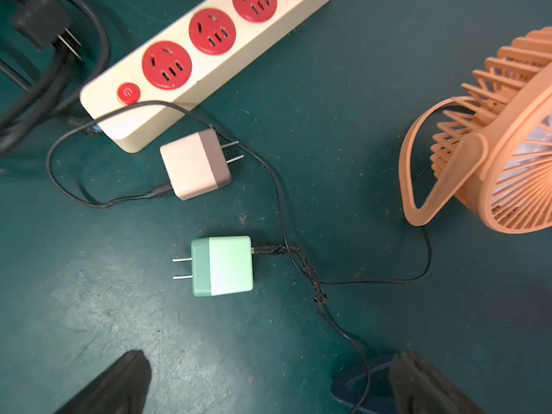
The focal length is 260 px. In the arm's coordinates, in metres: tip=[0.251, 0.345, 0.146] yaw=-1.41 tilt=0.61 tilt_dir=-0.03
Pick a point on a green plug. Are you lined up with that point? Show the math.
Green plug: pixel (222, 265)
Spot straight below the gripper: (245, 305)
Offset right in the picture ~ -0.020 m
Offset up in the picture ~ 0.033 m
Picture right, in the arm's axes = (cos(yaw), sin(yaw)) = (cos(-1.41), sin(-1.41)) = (0.160, -0.987)
Picture up, in the arm's axes = (-sin(yaw), cos(yaw)) = (0.987, 0.160)
Move = offset right * picture right + offset up * picture up = -0.020 * (0.160, -0.987) + 0.033 * (0.987, 0.160) = (0.029, 0.025) m
Goal = tip + move = (0.251, 0.345) + (0.029, 0.025) = (0.280, 0.370) m
Length of the move = sqrt(0.029**2 + 0.025**2) = 0.038 m
Lined up (within 0.02 m)? 0.038 >= 0.02, so no
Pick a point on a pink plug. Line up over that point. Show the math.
Pink plug: pixel (195, 165)
Spot straight below the gripper: (245, 305)
Offset right in the picture ~ -0.042 m
Offset up in the picture ~ 0.102 m
Picture right, in the arm's axes = (cos(yaw), sin(yaw)) = (cos(-1.41), sin(-1.41)) = (0.160, -0.987)
Picture up, in the arm's axes = (-sin(yaw), cos(yaw)) = (0.987, 0.160)
Move = offset right * picture right + offset up * picture up = -0.042 * (0.160, -0.987) + 0.102 * (0.987, 0.160) = (0.094, 0.058) m
Goal = tip + move = (0.251, 0.345) + (0.094, 0.058) = (0.345, 0.403) m
Length of the move = sqrt(0.094**2 + 0.058**2) = 0.110 m
Already lined up (within 0.02 m)? 0.110 >= 0.02, so no
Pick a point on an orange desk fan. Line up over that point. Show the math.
Orange desk fan: pixel (545, 127)
Spot straight below the gripper: (245, 305)
Offset right in the picture ~ 0.168 m
Offset up in the picture ~ 0.110 m
Picture right, in the arm's axes = (cos(yaw), sin(yaw)) = (cos(-1.41), sin(-1.41)) = (0.160, -0.987)
Picture up, in the arm's axes = (-sin(yaw), cos(yaw)) = (0.987, 0.160)
Move = offset right * picture right + offset up * picture up = 0.168 * (0.160, -0.987) + 0.110 * (0.987, 0.160) = (0.135, -0.148) m
Goal = tip + move = (0.251, 0.345) + (0.135, -0.148) = (0.386, 0.197) m
Length of the move = sqrt(0.135**2 + (-0.148)**2) = 0.200 m
Already lined up (within 0.02 m)? 0.200 >= 0.02, so no
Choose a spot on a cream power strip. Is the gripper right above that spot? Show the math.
Cream power strip: pixel (208, 44)
Spot straight below the gripper: (245, 305)
Offset right in the picture ~ -0.036 m
Offset up in the picture ~ 0.198 m
Picture right, in the arm's axes = (cos(yaw), sin(yaw)) = (cos(-1.41), sin(-1.41)) = (0.160, -0.987)
Picture up, in the arm's axes = (-sin(yaw), cos(yaw)) = (0.987, 0.160)
Move = offset right * picture right + offset up * picture up = -0.036 * (0.160, -0.987) + 0.198 * (0.987, 0.160) = (0.190, 0.067) m
Goal = tip + move = (0.251, 0.345) + (0.190, 0.067) = (0.441, 0.412) m
Length of the move = sqrt(0.190**2 + 0.067**2) = 0.201 m
Lined up (within 0.02 m)? 0.201 >= 0.02, so no
